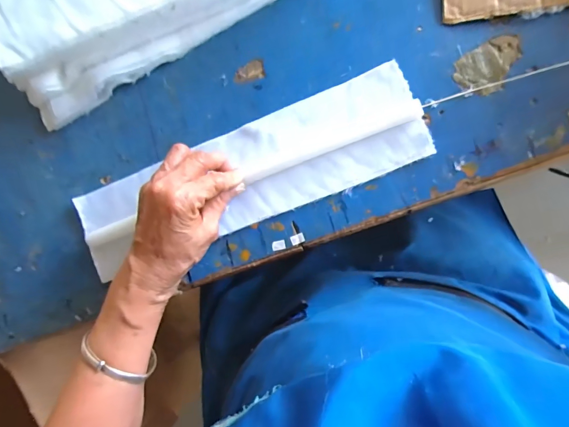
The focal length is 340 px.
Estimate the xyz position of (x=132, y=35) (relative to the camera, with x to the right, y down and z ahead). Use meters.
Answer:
(-0.139, -0.163, 0.310)

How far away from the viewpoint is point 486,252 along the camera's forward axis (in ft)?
1.18

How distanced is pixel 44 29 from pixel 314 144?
0.855ft

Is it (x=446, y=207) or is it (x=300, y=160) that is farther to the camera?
(x=446, y=207)

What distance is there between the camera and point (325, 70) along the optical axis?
0.31 m

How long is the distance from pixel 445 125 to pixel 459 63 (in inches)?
2.17

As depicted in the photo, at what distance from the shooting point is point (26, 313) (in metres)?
0.35

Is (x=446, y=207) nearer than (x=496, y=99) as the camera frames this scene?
No

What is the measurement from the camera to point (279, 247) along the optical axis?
0.31m

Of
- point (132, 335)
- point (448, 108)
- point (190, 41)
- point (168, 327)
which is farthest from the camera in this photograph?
point (168, 327)

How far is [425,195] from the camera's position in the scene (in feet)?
0.96

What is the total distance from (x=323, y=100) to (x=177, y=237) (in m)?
0.18

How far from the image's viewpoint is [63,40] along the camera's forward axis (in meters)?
0.30

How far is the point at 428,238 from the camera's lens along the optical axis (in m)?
0.37

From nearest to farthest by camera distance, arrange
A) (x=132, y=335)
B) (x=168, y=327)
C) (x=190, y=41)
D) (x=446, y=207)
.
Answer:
(x=132, y=335) < (x=190, y=41) < (x=446, y=207) < (x=168, y=327)

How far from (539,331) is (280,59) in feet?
1.17

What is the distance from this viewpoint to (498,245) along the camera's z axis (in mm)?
364

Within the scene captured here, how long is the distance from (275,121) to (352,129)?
0.238 ft

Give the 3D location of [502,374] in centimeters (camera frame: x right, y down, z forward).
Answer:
(10.6, 7.8, 16.1)

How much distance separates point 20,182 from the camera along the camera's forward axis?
0.36 metres

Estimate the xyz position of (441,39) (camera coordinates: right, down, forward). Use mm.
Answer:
(140, -155, 295)

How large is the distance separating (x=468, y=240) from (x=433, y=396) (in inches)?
10.38
